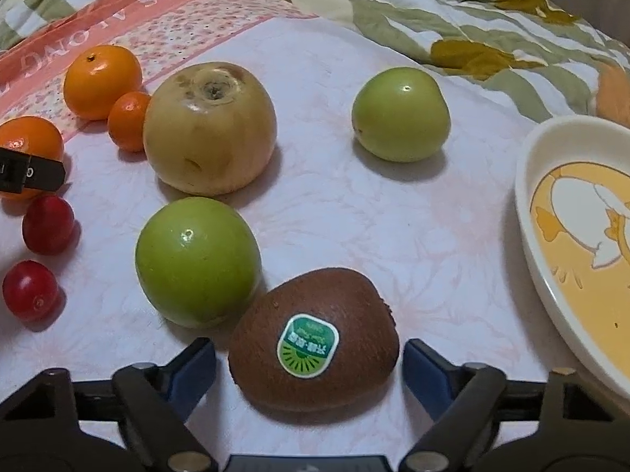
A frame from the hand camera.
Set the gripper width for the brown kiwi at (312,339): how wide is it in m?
I'd say 0.062 metres.
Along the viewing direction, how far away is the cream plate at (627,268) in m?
It's 0.184 metres away.
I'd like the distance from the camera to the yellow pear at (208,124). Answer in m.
Looks like 0.177 metres.
